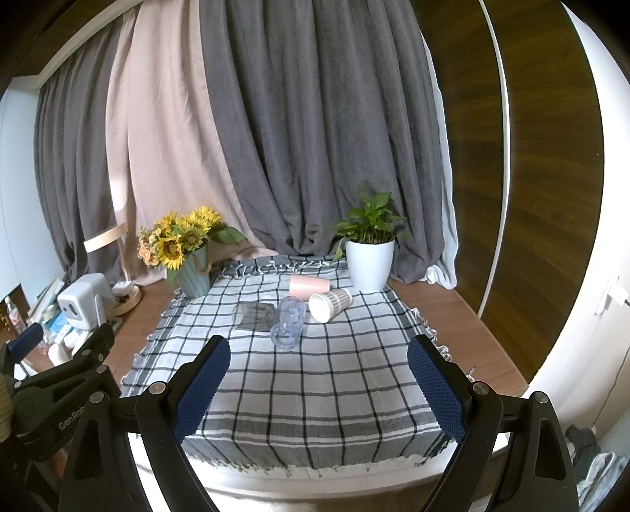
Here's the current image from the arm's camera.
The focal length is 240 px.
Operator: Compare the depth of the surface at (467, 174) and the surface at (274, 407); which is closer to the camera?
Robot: the surface at (274, 407)
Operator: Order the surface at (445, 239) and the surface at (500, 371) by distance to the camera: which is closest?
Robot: the surface at (500, 371)
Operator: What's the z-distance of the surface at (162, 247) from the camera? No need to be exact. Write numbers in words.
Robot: fifty-six centimetres
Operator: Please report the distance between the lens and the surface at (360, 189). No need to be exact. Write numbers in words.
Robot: seventy centimetres
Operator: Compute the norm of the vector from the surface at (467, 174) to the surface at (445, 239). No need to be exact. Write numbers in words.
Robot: twenty-one centimetres
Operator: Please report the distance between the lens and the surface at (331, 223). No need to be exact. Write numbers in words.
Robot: seventy-six centimetres
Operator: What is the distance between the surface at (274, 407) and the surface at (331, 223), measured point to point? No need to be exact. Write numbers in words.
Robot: fifty-six centimetres
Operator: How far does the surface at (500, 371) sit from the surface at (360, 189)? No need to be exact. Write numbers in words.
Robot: sixty-two centimetres
